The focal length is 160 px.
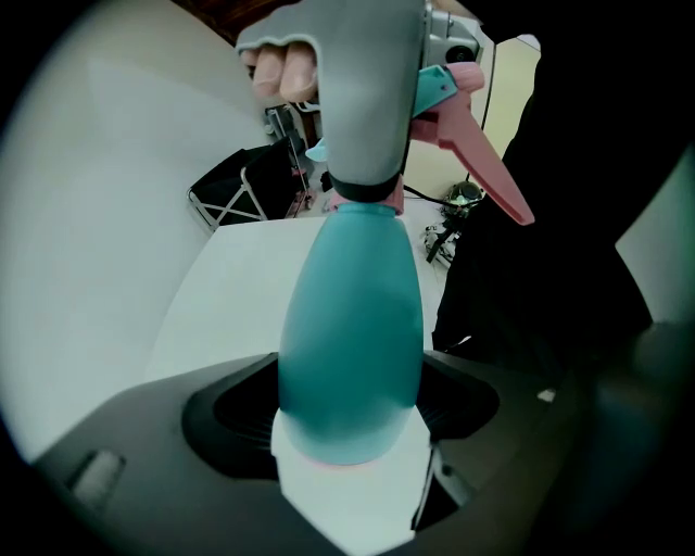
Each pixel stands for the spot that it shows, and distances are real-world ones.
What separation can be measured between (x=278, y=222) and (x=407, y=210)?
1427mm

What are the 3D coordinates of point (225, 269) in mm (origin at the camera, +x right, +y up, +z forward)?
(-303, 13, 349)

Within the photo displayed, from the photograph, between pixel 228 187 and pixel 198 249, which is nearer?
pixel 228 187

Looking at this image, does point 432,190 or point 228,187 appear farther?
point 432,190

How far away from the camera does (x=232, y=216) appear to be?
91.8 cm

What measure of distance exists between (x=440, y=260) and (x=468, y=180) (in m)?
1.080

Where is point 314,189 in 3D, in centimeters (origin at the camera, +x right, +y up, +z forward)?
(-43.3, 110.8, 194.7)

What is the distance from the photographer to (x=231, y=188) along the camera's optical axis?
2.487 feet

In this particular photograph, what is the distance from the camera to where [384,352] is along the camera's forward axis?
0.057 meters

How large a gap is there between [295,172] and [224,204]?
0.859 metres

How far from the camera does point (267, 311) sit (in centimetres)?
28.1

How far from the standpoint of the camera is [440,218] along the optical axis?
4.646ft

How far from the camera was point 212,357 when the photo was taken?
0.767ft

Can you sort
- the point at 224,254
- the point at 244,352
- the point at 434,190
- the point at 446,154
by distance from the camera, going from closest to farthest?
the point at 244,352, the point at 224,254, the point at 446,154, the point at 434,190

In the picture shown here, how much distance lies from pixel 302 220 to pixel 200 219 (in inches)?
42.85

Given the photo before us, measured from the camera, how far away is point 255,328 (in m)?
0.263

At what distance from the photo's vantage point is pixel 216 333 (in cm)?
26.0

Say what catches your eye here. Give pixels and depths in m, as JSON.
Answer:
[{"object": "teal spray bottle", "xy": [353, 316], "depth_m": 0.056}]
